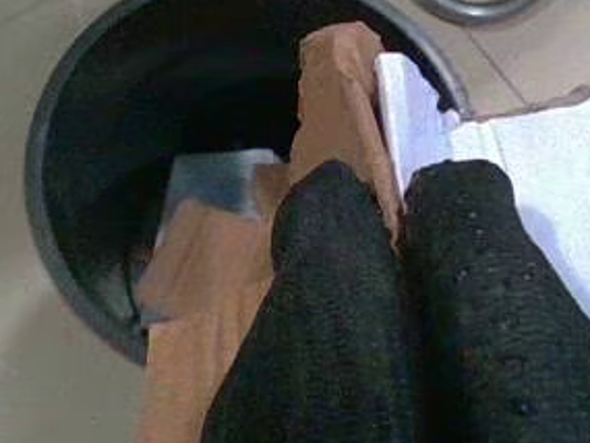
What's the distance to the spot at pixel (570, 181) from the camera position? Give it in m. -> 0.12m.
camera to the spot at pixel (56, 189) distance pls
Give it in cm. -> 49cm.
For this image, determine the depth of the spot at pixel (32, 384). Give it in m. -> 0.69m.
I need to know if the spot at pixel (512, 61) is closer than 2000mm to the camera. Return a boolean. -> True
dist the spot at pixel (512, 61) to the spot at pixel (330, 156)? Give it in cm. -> 73cm.
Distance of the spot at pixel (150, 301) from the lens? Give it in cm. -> 60cm.
